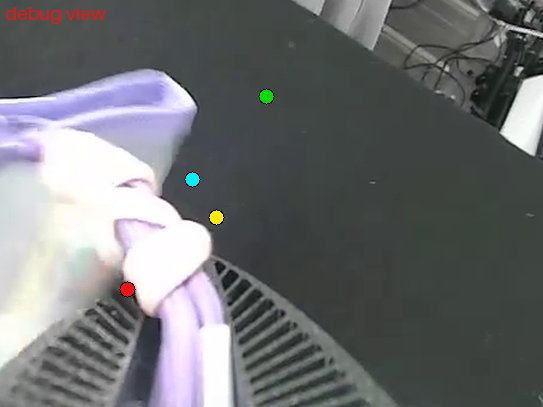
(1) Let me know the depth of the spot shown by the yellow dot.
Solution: 0.375 metres
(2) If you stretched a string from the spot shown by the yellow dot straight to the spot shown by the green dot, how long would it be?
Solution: 0.106 metres
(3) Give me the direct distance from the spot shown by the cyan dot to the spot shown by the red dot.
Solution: 0.269 metres
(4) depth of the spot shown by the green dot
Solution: 0.415 metres
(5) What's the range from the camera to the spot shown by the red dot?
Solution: 0.114 metres
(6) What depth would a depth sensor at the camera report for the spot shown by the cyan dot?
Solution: 0.380 metres
